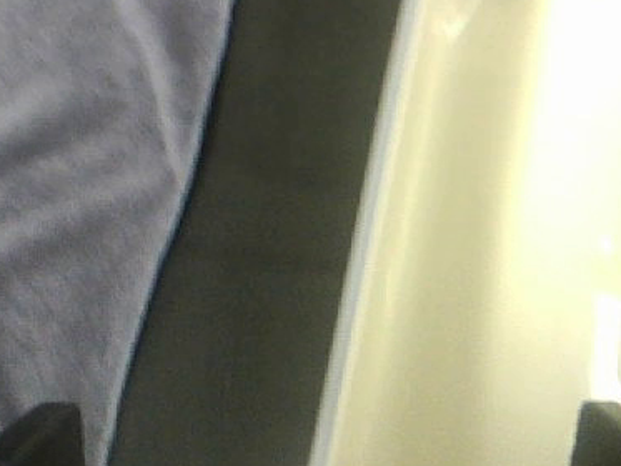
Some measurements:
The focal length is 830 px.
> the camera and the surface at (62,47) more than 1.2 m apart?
no
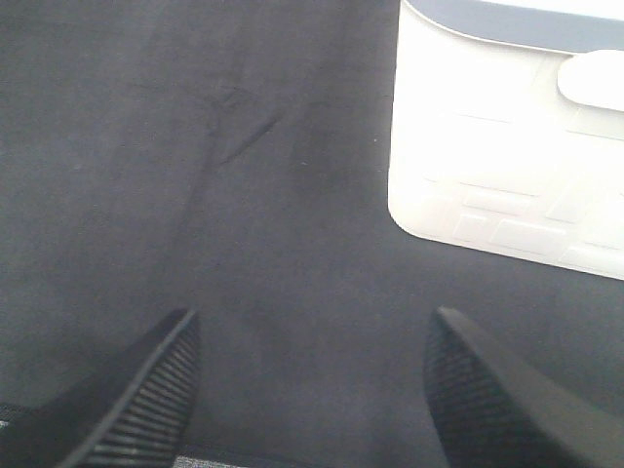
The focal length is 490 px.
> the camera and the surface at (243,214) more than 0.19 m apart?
yes
